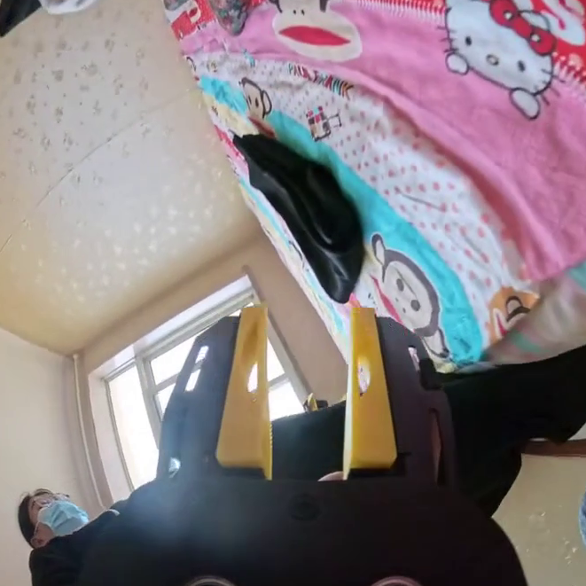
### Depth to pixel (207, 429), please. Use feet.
0.2 ft

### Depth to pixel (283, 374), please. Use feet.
5.8 ft

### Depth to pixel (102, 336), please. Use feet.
6.9 ft

